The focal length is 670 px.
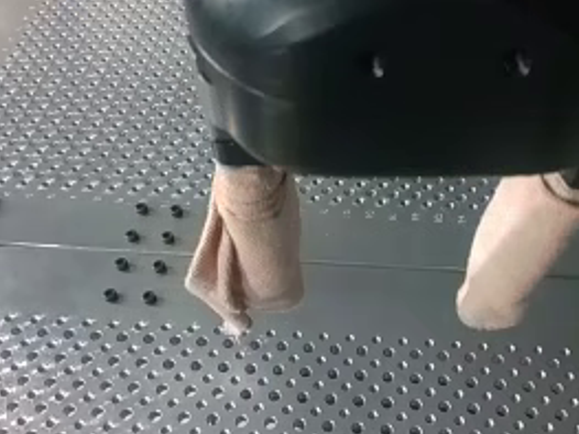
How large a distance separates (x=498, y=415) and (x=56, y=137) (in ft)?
1.556

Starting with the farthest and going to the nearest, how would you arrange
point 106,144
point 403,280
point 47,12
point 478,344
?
point 47,12 > point 106,144 > point 403,280 > point 478,344

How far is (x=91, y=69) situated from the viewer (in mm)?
728

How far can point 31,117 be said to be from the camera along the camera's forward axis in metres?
0.687

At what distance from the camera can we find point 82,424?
1.560 feet

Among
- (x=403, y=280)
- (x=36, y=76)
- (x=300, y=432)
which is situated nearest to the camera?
(x=300, y=432)

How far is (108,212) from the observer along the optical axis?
59.8 centimetres

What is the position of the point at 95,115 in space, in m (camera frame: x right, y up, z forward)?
(-0.189, 0.099, 0.682)

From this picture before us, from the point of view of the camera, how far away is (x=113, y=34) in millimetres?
766

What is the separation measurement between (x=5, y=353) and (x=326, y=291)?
0.797ft

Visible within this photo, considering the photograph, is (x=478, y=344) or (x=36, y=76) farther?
(x=36, y=76)

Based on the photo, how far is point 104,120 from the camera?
678 mm

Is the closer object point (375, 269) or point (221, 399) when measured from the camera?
point (221, 399)

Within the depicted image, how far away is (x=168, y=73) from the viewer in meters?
0.719

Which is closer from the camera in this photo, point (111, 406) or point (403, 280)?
point (111, 406)

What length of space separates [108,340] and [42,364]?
48mm

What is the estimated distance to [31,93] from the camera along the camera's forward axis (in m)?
0.710

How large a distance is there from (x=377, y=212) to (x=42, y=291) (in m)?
0.279

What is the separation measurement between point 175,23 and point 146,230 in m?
0.299

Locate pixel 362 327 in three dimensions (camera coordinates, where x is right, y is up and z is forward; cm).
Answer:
(5.5, -8.4, 50.4)

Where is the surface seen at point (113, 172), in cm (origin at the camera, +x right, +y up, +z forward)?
(-15.9, 4.0, 62.9)

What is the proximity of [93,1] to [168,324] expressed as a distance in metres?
0.460

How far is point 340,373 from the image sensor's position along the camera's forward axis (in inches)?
18.92
